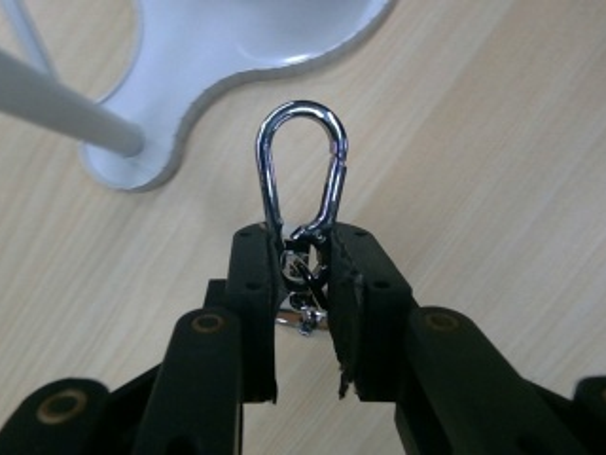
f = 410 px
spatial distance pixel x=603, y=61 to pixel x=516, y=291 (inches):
5.3
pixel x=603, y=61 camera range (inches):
9.4
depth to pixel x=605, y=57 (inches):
9.4
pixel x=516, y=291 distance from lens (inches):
9.5
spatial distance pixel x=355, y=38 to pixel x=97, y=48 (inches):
6.2
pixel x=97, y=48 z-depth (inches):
9.6
